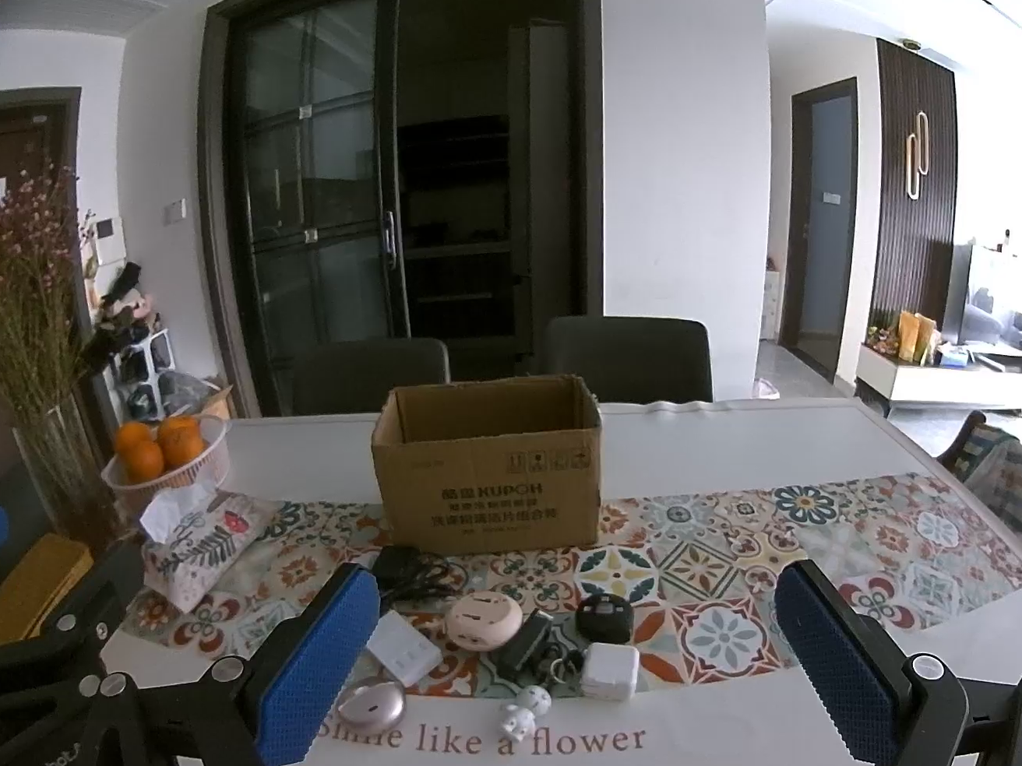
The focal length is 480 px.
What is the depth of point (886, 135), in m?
1.935
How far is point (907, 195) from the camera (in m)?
2.080
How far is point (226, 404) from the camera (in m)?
1.647
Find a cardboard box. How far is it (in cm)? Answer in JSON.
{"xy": [488, 466], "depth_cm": 46.5}
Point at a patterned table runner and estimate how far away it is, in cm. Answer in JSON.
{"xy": [907, 553], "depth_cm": 48.3}
